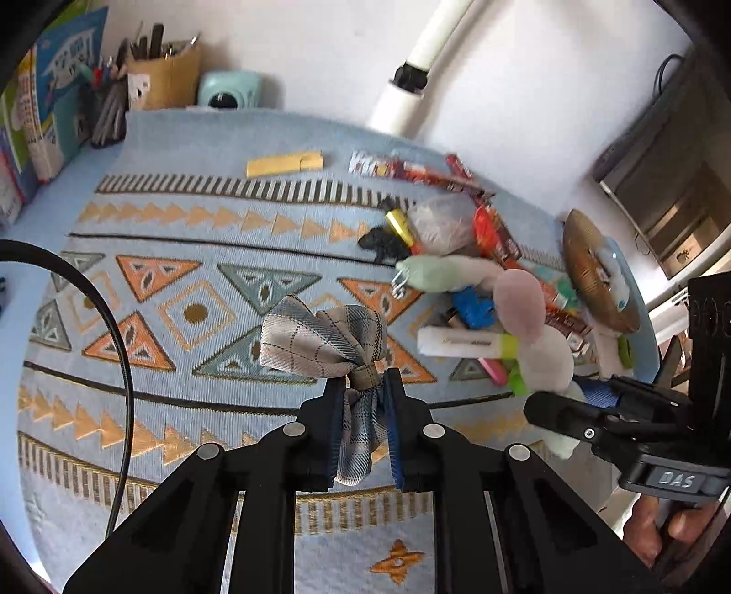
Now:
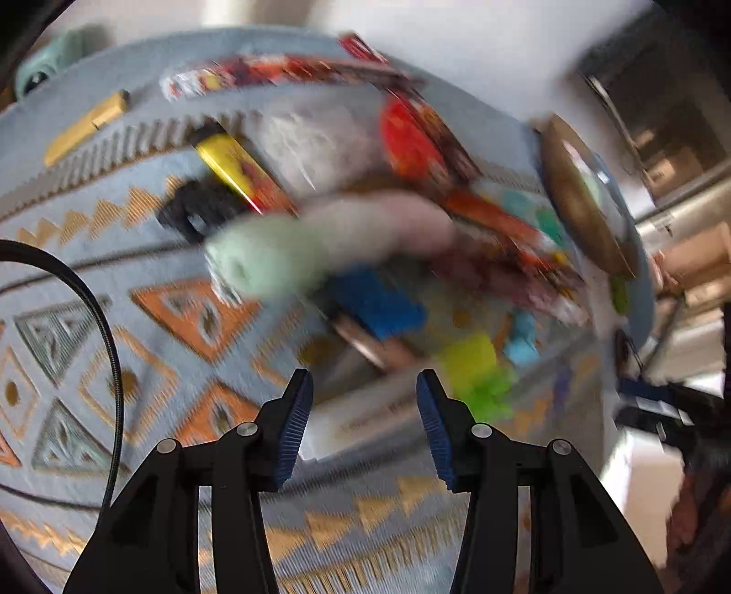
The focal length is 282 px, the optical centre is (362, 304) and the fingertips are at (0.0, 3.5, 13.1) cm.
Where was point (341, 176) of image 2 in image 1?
[451, 244]
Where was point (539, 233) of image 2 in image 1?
[558, 295]
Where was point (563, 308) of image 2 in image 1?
[571, 337]
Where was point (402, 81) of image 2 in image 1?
[483, 194]
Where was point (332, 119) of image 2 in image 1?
[449, 212]
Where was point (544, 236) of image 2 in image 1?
[562, 297]
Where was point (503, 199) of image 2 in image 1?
[535, 271]
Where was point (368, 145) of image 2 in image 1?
[464, 230]
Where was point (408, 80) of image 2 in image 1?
[487, 194]
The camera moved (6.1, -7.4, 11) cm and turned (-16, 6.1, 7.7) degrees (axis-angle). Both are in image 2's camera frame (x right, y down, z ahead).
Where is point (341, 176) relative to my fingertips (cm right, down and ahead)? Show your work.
In image 1: (451, 244)
Lens distortion: too large to triangulate
Depth ≈ 14.2 cm
Right of the camera ≈ -1.1 cm
Down from the camera ≈ -7.0 cm
From the fingertips = (right, down, depth) - fingertips = (-1.1, -7.0, 14.2) - (0.0, 3.5, 13.1) = (-1.1, -10.5, 1.1) cm
Between the fingers? no
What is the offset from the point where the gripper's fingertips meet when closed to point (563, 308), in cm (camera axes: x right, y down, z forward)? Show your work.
In image 1: (571, 337)
Lens distortion: significant, but it mostly cancels in the depth
Without the rotation = (571, 337) rotated by (16, -6.1, -7.7) degrees = (528, 233)
Disparity in y = 233 - 308 = -75 px
Pixels from centre = 233 - 304 = -71 px
Depth = (focal length * move down - pixels from centre * move ahead) / disparity = (282 * (-7.4) - (-71) * 11) / (-75) = (-2086.8 - (-781)) / (-75) = -1305.8 / (-75) = 17.4 cm
Right of the camera ≈ 15.2 cm
Down from the camera ≈ 0.3 cm
From the fingertips = (right, down, depth) - fingertips = (15.2, 0.3, 17.4) - (0.0, 3.5, 13.1) = (15.2, -3.2, 4.3) cm
Between the fingers? no
